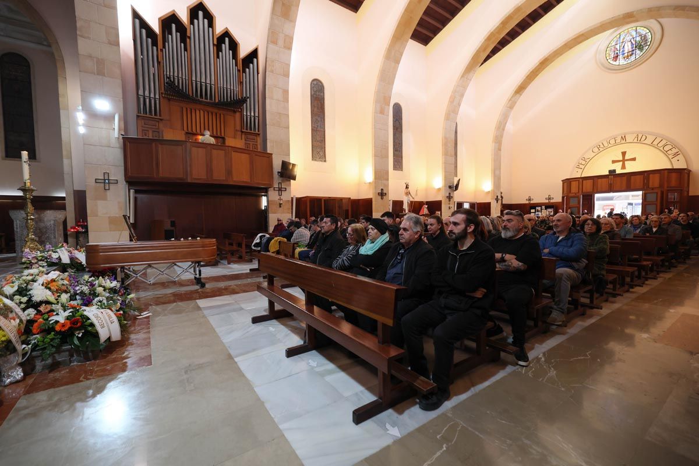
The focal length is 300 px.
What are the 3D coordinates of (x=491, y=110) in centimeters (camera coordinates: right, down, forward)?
(789, -682, 1670)

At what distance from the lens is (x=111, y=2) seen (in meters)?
6.98

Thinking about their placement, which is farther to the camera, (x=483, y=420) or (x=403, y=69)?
(x=403, y=69)

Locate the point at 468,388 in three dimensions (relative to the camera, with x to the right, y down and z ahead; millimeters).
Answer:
(892, 1169, 2262)

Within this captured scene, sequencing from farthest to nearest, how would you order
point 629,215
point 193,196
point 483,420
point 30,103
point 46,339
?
point 629,215 → point 30,103 → point 193,196 → point 46,339 → point 483,420

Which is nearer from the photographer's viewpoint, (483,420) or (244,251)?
(483,420)

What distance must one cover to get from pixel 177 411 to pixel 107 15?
362 inches

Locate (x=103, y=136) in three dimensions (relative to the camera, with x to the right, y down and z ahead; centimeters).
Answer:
(-580, -228, 710)

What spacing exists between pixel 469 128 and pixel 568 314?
52.7 feet

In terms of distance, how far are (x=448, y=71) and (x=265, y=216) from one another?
1111 cm

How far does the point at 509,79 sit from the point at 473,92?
7.06ft

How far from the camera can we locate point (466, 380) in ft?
7.79

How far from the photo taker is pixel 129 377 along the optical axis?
2.41 m

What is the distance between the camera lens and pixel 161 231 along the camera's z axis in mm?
8109

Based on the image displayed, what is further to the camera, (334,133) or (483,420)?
(334,133)

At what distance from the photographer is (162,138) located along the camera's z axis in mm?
7762

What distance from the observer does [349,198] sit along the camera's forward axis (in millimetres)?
12523

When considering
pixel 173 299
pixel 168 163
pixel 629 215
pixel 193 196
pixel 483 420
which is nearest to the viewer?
pixel 483 420

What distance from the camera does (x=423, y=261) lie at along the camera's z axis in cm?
242

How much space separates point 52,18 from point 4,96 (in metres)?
4.19

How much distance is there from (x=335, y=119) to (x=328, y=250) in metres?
9.74

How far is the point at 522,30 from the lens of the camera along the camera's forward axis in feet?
50.5

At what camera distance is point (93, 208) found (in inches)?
278
